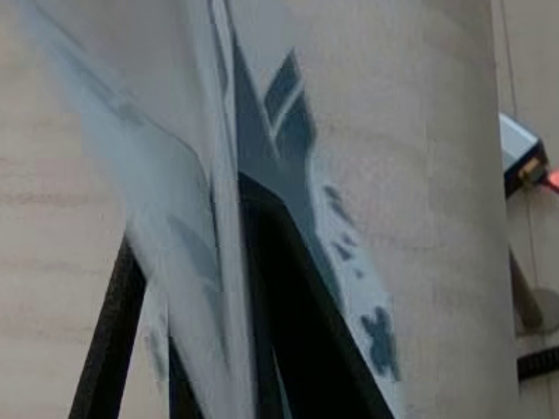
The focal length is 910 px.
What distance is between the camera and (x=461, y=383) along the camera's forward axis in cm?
17.9

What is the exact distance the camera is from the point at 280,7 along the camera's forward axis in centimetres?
20.9

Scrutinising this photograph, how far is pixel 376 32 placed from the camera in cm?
20.5

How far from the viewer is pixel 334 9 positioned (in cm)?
20.7

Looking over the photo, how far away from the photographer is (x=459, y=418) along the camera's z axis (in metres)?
0.175

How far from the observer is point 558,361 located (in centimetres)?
86.9

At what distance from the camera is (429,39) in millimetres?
211

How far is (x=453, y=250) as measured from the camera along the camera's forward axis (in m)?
0.191
